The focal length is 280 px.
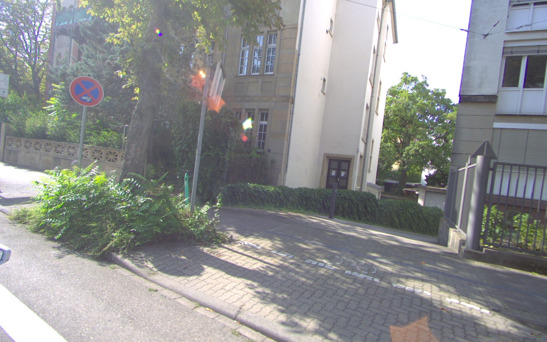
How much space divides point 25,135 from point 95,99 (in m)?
12.0

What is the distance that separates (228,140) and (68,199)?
476cm

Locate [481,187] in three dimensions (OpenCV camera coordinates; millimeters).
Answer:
(4354, 177, 5935)

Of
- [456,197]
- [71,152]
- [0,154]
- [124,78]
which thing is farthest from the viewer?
[0,154]

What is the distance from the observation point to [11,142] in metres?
14.7

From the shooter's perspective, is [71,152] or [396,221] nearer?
[71,152]

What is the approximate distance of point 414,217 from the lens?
16.6 meters

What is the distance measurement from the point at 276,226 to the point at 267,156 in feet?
26.5

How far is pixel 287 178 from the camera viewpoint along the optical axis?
15.3 meters

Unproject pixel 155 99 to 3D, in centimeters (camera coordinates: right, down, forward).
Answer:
(-236, -151, 556)

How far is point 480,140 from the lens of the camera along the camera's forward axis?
10826mm

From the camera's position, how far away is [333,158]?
1959 centimetres

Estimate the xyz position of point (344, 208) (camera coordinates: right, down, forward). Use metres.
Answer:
(3.19, 1.31, 12.92)

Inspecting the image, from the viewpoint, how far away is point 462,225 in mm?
7598

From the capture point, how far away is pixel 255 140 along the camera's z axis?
1514cm

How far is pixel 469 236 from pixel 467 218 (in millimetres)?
1156

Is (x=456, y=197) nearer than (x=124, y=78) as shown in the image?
No

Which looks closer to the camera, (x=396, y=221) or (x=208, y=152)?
(x=208, y=152)

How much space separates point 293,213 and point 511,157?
835 cm

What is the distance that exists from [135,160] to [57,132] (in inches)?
445

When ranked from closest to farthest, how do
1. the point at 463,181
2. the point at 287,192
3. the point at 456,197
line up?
the point at 463,181, the point at 456,197, the point at 287,192

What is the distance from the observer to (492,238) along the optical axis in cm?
626

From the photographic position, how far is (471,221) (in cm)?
603
